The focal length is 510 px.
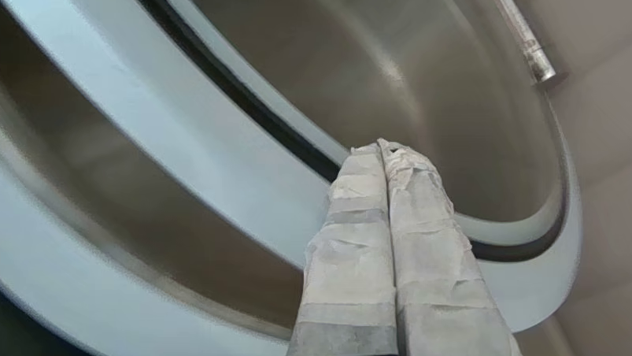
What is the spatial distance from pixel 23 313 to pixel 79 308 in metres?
0.06

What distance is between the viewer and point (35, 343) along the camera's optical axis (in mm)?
228

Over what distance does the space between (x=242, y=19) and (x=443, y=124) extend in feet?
0.52

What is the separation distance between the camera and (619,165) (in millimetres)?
350

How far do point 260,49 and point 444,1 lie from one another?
139 mm

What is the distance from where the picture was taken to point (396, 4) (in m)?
0.38

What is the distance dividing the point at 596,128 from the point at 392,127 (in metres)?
0.15

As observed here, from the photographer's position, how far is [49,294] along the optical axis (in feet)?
0.63

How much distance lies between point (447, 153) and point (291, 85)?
0.12 m

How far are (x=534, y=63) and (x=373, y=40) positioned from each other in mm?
124

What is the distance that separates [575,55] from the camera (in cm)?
37.0

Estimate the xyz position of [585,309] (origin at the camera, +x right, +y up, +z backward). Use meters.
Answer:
(0.207, -0.102, -0.376)

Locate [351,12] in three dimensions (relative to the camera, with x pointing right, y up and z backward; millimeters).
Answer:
(28, 127, -392)

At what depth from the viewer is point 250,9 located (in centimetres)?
35.6

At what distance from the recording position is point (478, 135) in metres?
0.34

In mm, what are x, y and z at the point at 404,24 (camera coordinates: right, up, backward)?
(68, 117, -383)

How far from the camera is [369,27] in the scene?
39.4cm

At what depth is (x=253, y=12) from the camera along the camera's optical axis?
1.168 feet
